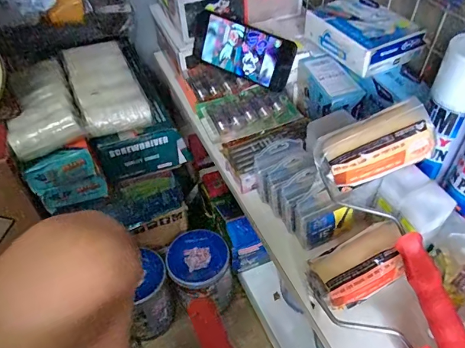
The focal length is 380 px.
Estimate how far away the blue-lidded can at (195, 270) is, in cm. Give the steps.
Opposite edges: (186, 231), (186, 307)
True size ≈ 14.7 cm
Size in pixels = 307 − 231 = 76 px
Distance = focal length × true size / size in pixels = 380 × 14.7 / 76 = 73.5 cm
